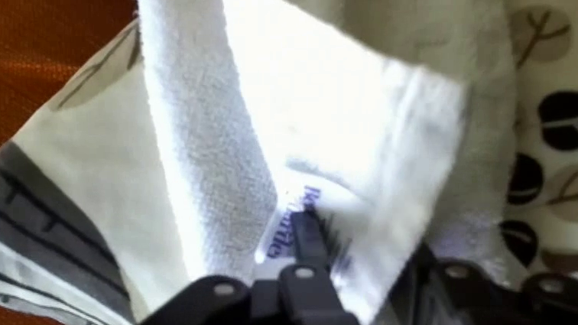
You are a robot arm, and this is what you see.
farther of the surface at column 128, row 303 and the towel at column 323, row 92 = surface at column 128, row 303
depth of the surface at column 457, row 298 (millimetres) = 118
range to the surface at column 23, row 172 (millimetres) = 176
the surface at column 403, row 188 camera distance (millimetres) = 147
the surface at column 138, row 181 range from camera (millimetres) = 176
the surface at column 138, row 181 → the towel at column 323, row 92 length (millimetres) = 67
the surface at column 34, row 17/the surface at column 186, row 89 closer to camera = surface at column 186, row 89
